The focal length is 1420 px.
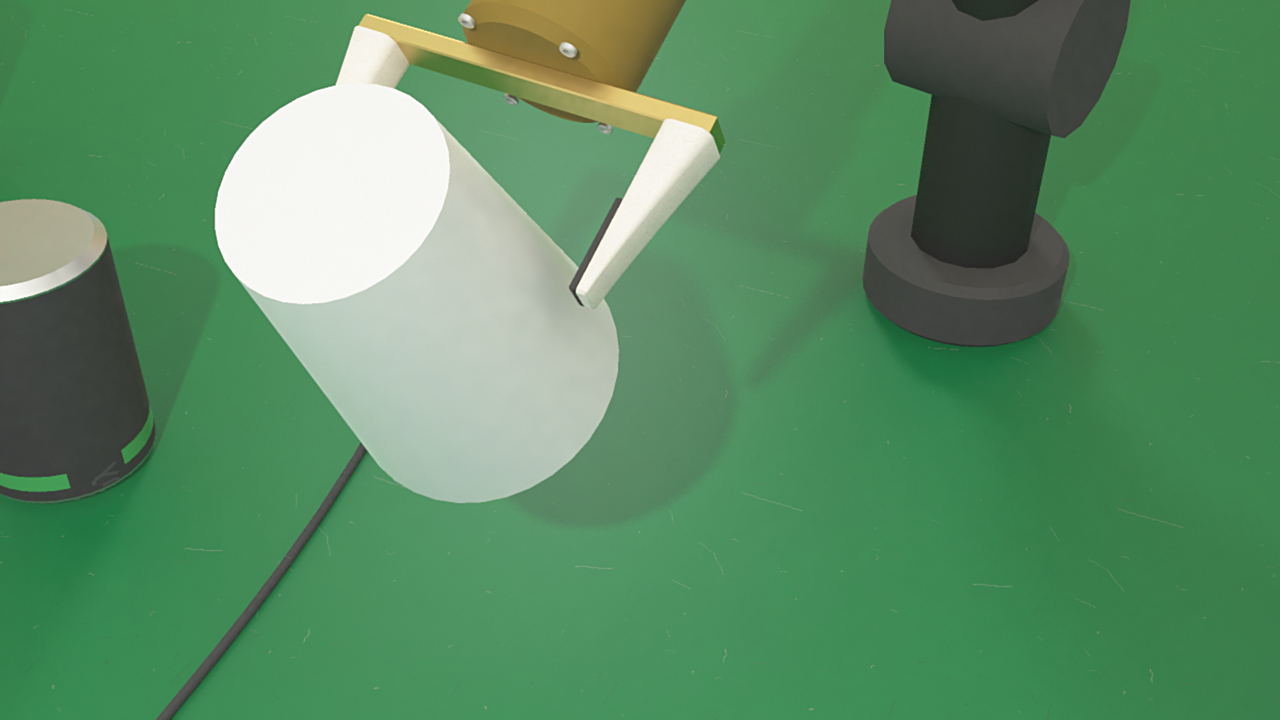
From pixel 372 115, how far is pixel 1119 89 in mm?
700

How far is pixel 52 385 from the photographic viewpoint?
563mm

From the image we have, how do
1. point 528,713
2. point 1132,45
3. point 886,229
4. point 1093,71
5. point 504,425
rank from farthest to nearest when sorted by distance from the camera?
1. point 1132,45
2. point 886,229
3. point 1093,71
4. point 528,713
5. point 504,425

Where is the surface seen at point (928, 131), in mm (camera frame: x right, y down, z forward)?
(138, -109, 676)

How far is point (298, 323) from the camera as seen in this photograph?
345 mm

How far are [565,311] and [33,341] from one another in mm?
261

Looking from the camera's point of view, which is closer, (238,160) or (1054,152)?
(238,160)

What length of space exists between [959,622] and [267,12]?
0.696 m

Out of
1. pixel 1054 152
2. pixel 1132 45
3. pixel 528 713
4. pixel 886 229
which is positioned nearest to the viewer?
pixel 528 713

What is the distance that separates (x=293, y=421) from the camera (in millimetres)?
646

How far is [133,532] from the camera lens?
0.588m

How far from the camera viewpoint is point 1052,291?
27.24 inches

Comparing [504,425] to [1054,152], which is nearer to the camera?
[504,425]

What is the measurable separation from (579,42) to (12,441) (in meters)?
0.323

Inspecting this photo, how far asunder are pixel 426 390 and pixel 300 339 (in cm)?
3.6

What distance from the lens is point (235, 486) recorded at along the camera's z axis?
0.611 metres

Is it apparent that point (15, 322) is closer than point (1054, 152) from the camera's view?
Yes

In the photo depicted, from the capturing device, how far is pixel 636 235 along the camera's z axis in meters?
0.383

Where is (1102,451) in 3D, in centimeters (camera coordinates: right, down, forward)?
(20.8, 4.1, 63.6)

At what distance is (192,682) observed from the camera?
52.0 centimetres

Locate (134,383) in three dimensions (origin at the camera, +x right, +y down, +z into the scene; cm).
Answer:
(-21.4, 1.0, 60.1)

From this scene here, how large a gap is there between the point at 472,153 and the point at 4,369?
355mm

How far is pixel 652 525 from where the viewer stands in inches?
23.41
